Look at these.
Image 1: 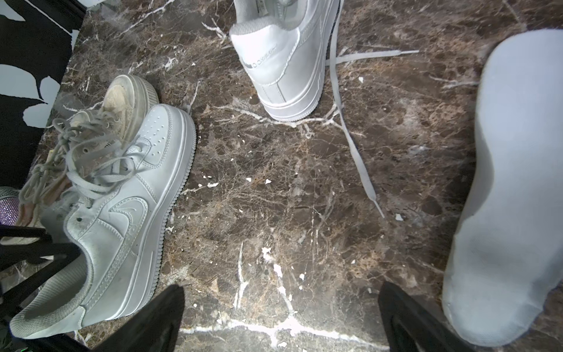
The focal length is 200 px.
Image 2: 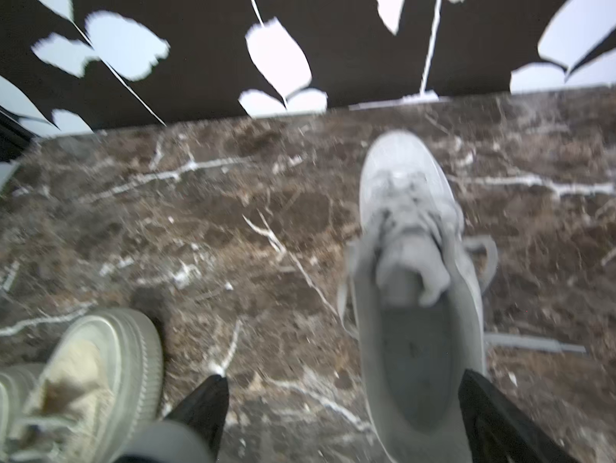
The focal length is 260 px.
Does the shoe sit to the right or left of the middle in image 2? left
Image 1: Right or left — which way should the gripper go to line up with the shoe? left
